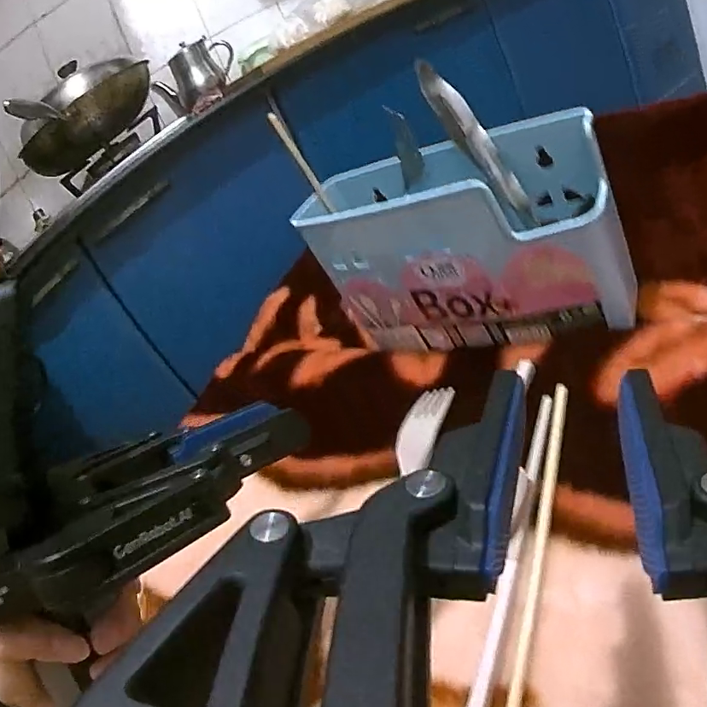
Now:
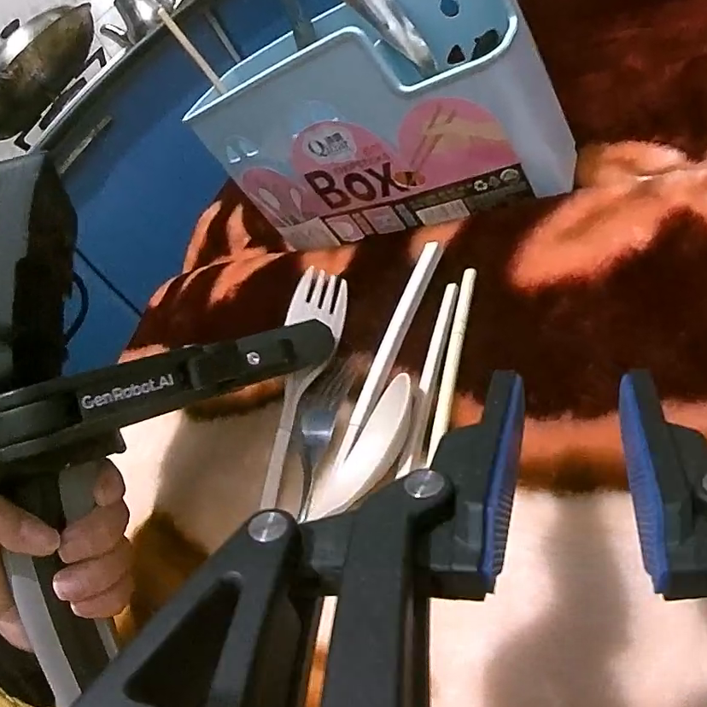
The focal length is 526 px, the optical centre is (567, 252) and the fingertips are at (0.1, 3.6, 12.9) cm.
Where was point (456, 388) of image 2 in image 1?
[557, 481]
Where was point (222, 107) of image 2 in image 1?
[339, 223]
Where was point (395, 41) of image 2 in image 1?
[498, 185]
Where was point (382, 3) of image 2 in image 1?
[488, 151]
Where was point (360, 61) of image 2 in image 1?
[481, 210]
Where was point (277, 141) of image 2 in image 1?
[390, 260]
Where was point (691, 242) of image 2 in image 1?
out of view
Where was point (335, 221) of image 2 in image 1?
[428, 331]
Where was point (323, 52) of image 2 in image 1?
[450, 197]
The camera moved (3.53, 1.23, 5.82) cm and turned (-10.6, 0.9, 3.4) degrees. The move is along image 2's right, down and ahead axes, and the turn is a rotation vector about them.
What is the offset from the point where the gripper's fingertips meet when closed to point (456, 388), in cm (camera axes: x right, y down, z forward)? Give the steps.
Match in image 1: (557, 481)
Lens distortion: large, but it has little effect on this depth
Without the rotation = (557, 481) rotated by (10.6, -0.9, -3.4) degrees = (560, 373)
Parallax in x = 560 - 456 = 104 px
Pixels from centre = 560 - 567 = -7 px
Depth = (focal length * move right - pixels from centre * move ahead) / parallax = (526 * 3.53 - (-7) * 5.82) / 104 = (1856.78 - (-40.74)) / 104 = 1897.52 / 104 = 18.2 cm
Right of the camera ≈ -4.0 cm
Down from the camera ≈ 4.9 cm
Offset = (right, down, depth) - fingertips = (-4.0, 4.9, 18.2) - (0.1, 3.6, 12.9) = (-4.1, 1.3, 5.3) cm
If I closed now, would that point be between the fingertips? no
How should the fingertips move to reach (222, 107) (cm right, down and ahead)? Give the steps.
Match in image 1: (339, 223)
Lens distortion: too large to triangulate
Estimated depth ≈ 21.4 cm
Right of the camera ≈ -17.3 cm
Down from the camera ≈ -7.3 cm
Offset = (right, down, depth) - fingertips = (-17.3, -7.3, 21.4) - (0.1, 3.6, 12.9) = (-17.4, -10.9, 8.5) cm
If I closed now, would that point be between the fingertips? no
